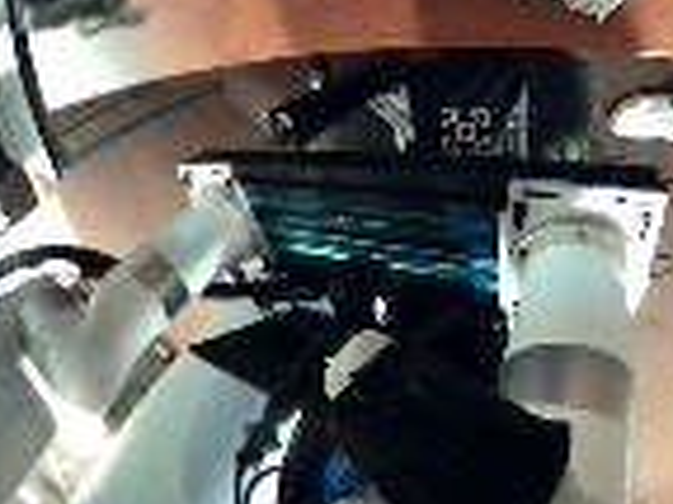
Input: Determine whether the spot at pixel 647,96 is positioned farther from the camera than the spot at pixel 294,162.
Output: Yep.
Input: Distance of the spot at pixel 647,96 relative to the spot at pixel 218,294?
Output: That's roughly 97.5 centimetres.
Input: Measure how far the spot at pixel 261,143 and the spot at pixel 604,219 are from each other.
Output: Around 145.1 centimetres.
Input: Which one is more distant from the lens: the spot at pixel 552,25 or the spot at pixel 218,294?
Output: Probably the spot at pixel 218,294.
Input: Depth reading at the spot at pixel 261,143?
Output: It's roughly 150.4 centimetres from the lens.
Input: Which one is deeper in the image, the spot at pixel 604,219 or the spot at pixel 275,82?
Output: The spot at pixel 275,82 is the farther one.
Input: dist the spot at pixel 275,82 to the spot at pixel 294,162?
Output: That's roughly 102.4 centimetres.
